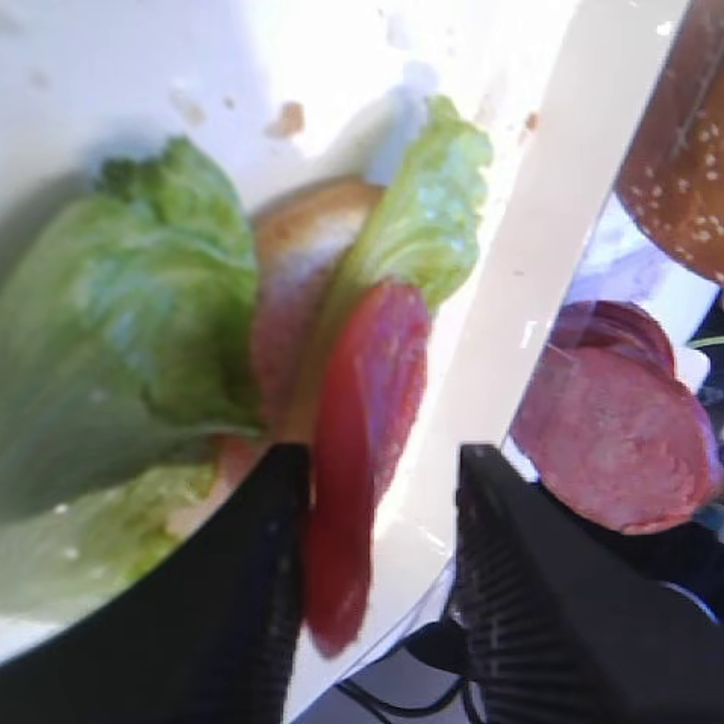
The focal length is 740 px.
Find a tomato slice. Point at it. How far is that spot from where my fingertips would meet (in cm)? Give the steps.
Where the fingertips would meet: at (387, 496), depth ~ 12.1 cm
Tomato slice: at (361, 453), depth ~ 11.1 cm
Forward = object depth - fingertip depth = 11.1 - 12.1 = -1.0 cm
Right of the fingertips ~ -0.4 cm
Down from the fingertips ~ -0.9 cm
Straight-line distance = sqrt(forward**2 + right**2 + down**2) = sqrt((-1.0)**2 + (-0.4)**2 + (-0.9)**2) = 1.4 cm
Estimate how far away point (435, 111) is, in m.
0.141
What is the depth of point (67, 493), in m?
0.108
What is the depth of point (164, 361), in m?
0.104
